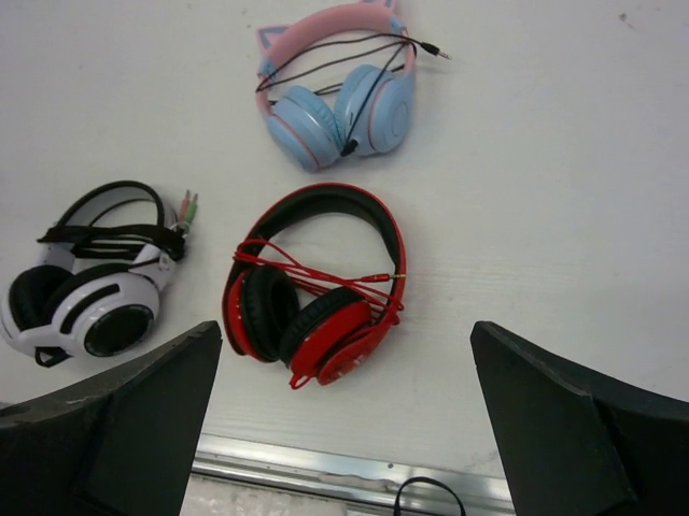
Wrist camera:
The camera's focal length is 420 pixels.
How far is it from pixel column 183, row 235 over to pixel column 30, row 63?
[A] 21.5 cm
[B] 42.1 cm

[B]

Depth reading at pixel column 673, row 25?
[A] 9.1 cm
[B] 4.3 cm
[C] 19.2 cm
[D] 40.4 cm

[D]

Depth difference? pixel column 30, row 63 vs. pixel column 183, row 235.
[A] 31.4 cm
[B] 62.5 cm
[C] 15.7 cm
[D] 7.9 cm

[C]

Estimate the distance from the camera to pixel column 503, row 499.
[A] 64.3 cm
[B] 33.8 cm
[C] 122.2 cm

[B]

Taking depth into account, what's the distance between pixel column 244, row 143 and pixel column 673, row 25?
[A] 20.9 cm
[B] 45.0 cm
[C] 9.7 cm

[B]

Distance of pixel column 408, row 184 relative to pixel column 503, row 499?
[A] 17.1 cm
[B] 29.2 cm

[B]

